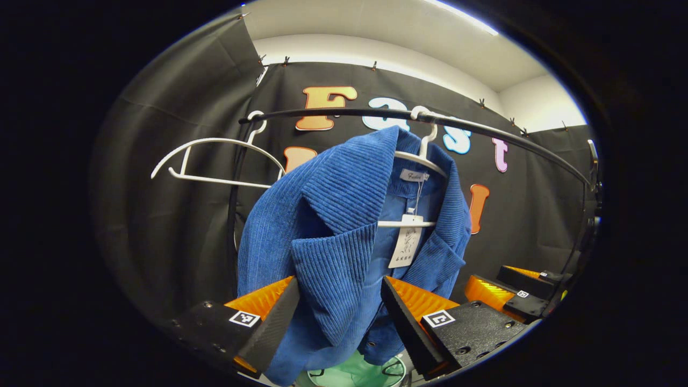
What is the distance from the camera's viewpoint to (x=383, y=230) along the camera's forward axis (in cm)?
22.7

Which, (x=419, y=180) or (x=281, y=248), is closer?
(x=281, y=248)

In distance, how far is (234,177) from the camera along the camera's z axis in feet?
1.027

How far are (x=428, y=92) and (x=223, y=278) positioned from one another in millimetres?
1633

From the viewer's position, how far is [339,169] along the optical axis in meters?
0.146

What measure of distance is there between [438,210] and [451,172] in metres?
0.073

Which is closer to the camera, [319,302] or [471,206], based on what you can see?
[319,302]

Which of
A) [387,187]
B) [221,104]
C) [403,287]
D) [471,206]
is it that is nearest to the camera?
[403,287]

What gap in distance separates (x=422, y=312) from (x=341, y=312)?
4.07 inches

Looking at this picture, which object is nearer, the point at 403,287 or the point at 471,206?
the point at 403,287

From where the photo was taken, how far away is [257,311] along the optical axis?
0.073 metres

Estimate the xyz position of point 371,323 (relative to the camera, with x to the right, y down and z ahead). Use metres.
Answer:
(0.056, 0.293, 0.252)

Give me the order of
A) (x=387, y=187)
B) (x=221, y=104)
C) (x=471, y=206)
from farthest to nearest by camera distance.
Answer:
(x=471, y=206) > (x=221, y=104) > (x=387, y=187)

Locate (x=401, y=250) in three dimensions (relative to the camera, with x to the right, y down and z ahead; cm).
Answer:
(8.7, 9.2, 23.4)

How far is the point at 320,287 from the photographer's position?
136 millimetres

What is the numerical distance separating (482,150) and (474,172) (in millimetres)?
184

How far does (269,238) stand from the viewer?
13.2 centimetres

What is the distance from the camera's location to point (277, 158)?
73.6 centimetres

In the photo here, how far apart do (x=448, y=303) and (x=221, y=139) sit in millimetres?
396

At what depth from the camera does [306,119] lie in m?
0.717

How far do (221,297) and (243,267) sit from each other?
89.5cm

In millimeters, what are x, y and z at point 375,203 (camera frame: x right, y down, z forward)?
(27, 8, 140)

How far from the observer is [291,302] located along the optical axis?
0.110 m
